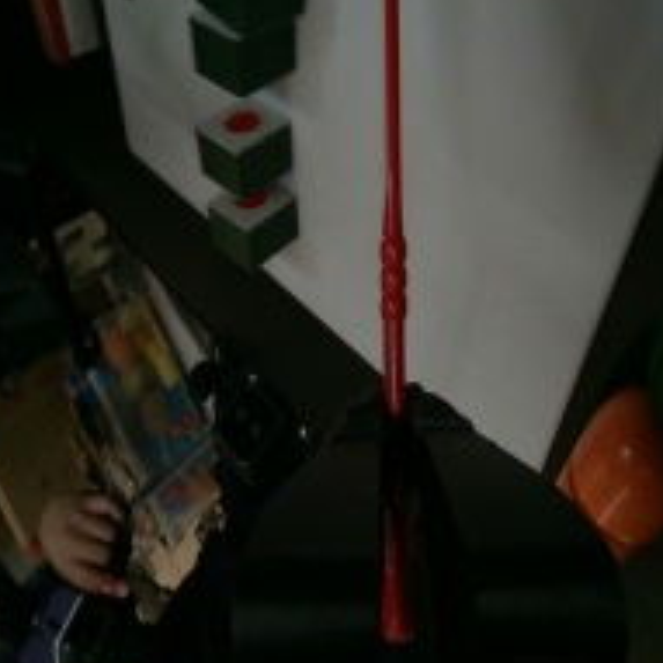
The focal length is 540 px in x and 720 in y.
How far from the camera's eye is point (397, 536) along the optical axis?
121 mm

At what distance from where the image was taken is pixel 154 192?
0.458 m

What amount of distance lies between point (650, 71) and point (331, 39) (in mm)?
139

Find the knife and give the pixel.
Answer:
(387,216)

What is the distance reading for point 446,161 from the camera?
0.752ft

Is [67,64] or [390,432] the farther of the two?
[67,64]

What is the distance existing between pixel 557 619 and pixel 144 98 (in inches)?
16.25

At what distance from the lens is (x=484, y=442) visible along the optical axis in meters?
0.104

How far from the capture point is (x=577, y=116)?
0.599ft

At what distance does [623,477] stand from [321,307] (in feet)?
0.648

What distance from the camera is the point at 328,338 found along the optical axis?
0.347 metres

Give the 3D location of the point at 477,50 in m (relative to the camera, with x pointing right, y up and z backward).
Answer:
(0.054, 0.078, -0.201)

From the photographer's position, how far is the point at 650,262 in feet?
0.595

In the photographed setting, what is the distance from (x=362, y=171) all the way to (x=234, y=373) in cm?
23.6

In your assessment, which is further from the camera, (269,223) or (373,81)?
(269,223)

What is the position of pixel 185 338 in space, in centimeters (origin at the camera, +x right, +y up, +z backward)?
(-14.0, -0.5, -52.6)

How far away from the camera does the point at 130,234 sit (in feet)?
1.750

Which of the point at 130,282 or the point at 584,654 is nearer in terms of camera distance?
the point at 584,654
